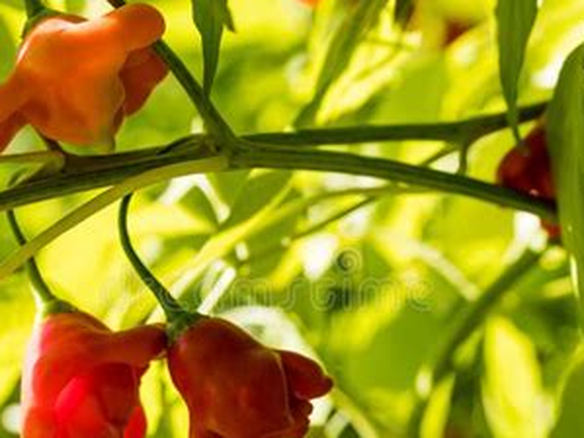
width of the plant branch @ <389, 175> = 0.2 inches
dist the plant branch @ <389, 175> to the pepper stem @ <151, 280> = 2.7 inches
